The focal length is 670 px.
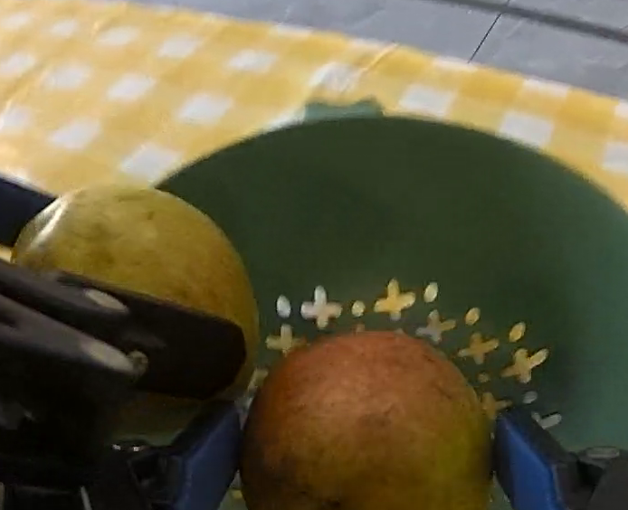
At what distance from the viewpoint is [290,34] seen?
1.514ft

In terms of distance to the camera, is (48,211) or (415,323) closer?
(48,211)

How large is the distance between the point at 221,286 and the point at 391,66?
30.1 cm

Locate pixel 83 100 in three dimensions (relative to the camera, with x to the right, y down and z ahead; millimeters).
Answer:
(-154, -102, 426)

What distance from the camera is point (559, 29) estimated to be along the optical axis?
125.2 cm

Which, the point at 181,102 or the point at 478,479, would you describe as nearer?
the point at 478,479

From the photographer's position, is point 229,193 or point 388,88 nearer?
point 229,193

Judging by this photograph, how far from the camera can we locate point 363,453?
0.113m

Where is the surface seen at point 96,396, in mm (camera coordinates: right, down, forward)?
(-28, 18, 83)

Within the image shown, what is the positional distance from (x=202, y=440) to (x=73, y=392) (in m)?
0.032

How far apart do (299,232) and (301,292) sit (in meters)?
0.028

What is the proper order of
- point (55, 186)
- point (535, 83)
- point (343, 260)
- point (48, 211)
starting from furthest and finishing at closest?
point (535, 83) > point (55, 186) > point (343, 260) > point (48, 211)

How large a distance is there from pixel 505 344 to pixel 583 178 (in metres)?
0.077

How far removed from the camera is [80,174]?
372mm

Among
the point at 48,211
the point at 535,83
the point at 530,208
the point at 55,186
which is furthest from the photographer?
the point at 535,83

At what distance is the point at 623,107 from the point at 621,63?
91.3 cm

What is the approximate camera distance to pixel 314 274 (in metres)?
0.280

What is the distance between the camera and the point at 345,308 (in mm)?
285

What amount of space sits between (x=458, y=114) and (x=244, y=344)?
26.5cm

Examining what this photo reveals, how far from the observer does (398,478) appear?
0.367ft

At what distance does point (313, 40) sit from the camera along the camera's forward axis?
0.452 meters

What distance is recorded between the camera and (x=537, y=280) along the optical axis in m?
0.244

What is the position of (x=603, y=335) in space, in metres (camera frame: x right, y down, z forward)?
(0.099, 0.028, 0.217)
